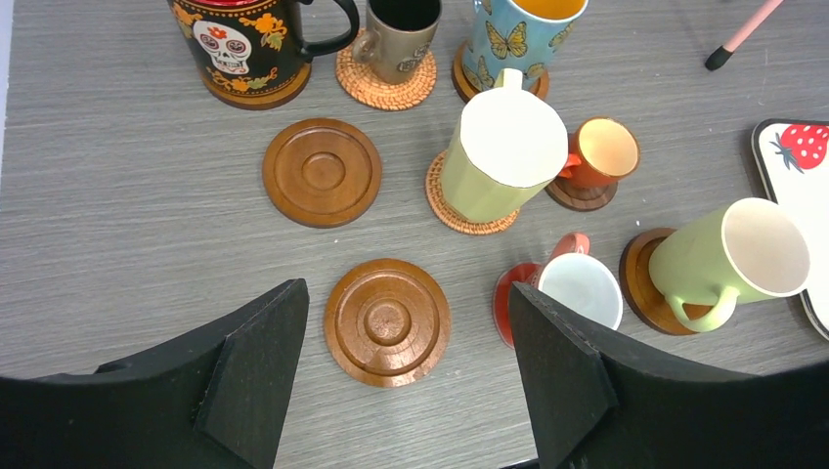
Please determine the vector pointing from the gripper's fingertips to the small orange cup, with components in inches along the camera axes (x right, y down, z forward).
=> (6.9, -3.4, 9.3)
